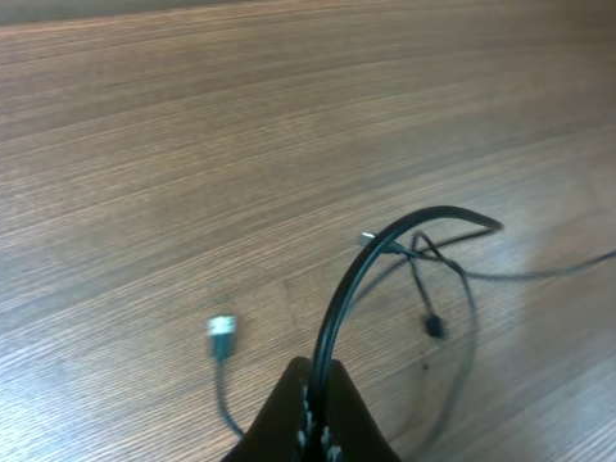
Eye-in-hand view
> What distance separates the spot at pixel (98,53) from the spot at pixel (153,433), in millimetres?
around 314 mm
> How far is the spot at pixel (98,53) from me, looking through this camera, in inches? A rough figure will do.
around 14 in
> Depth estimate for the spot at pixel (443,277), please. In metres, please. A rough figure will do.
around 0.38 m
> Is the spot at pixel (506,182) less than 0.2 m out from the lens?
no
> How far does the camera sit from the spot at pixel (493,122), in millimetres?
around 460 mm
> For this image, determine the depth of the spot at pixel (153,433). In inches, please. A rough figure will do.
around 11 in
